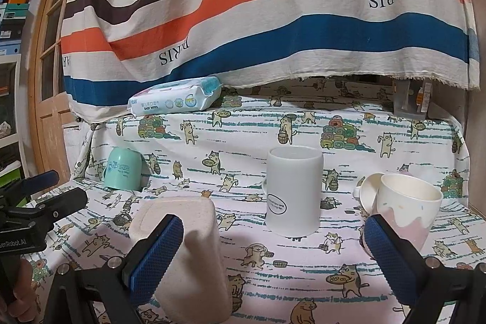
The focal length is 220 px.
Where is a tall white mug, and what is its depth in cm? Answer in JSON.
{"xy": [294, 194], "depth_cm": 26.6}
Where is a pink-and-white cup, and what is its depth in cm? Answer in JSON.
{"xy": [407, 215], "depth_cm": 18.5}
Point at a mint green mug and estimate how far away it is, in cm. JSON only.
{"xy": [124, 171], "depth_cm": 38.1}
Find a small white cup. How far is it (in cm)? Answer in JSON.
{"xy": [368, 194], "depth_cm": 36.8}
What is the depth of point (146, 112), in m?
0.419
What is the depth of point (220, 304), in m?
0.144
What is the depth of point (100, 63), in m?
0.375
